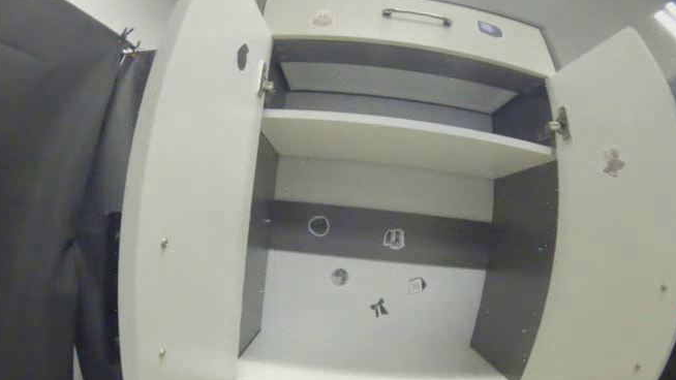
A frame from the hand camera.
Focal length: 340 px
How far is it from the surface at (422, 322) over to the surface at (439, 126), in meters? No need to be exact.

0.48 m

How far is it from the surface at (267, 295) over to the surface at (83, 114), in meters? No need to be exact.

0.94 m

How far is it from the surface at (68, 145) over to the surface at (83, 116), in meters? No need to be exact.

0.15 m

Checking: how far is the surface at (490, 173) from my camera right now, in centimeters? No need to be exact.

68 cm

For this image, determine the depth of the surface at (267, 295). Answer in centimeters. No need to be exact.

70 cm

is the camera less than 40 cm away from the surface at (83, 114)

No

